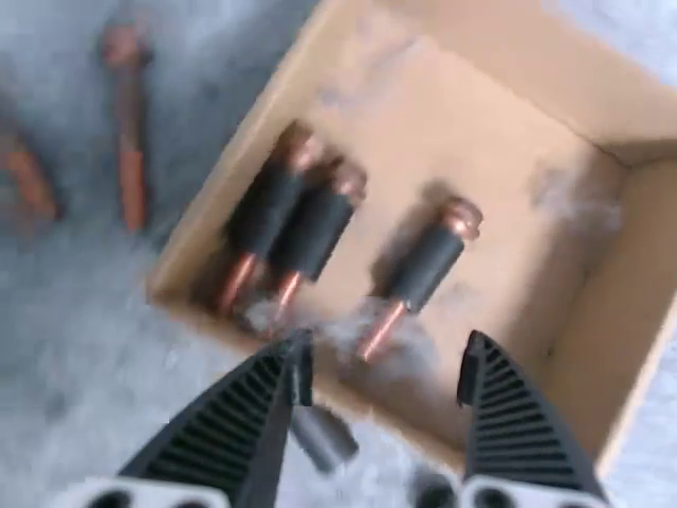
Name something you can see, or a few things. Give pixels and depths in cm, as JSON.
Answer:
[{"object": "loose sleeve", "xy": [324, 438], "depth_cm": 18.0}]

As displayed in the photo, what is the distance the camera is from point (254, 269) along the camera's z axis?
0.175 meters

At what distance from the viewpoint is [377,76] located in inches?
8.23

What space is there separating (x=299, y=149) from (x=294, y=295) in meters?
0.056

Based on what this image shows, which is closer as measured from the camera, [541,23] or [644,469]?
[541,23]

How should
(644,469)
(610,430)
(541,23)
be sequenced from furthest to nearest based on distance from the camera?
(644,469), (541,23), (610,430)

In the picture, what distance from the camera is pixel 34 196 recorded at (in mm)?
167

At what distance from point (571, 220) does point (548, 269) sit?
26 mm

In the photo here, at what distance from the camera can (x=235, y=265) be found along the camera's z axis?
0.173m

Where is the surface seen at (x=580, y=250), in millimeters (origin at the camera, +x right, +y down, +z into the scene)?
(105, -2, 220)

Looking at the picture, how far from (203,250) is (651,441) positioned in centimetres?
21.3

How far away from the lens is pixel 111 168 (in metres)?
0.182

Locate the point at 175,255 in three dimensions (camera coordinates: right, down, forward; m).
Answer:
(-0.049, 0.000, 0.134)

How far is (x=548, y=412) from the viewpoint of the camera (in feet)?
0.308

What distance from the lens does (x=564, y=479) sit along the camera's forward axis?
3.08 inches

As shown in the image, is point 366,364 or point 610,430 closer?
point 610,430

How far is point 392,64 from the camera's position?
211 millimetres

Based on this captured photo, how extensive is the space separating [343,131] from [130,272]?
101 mm
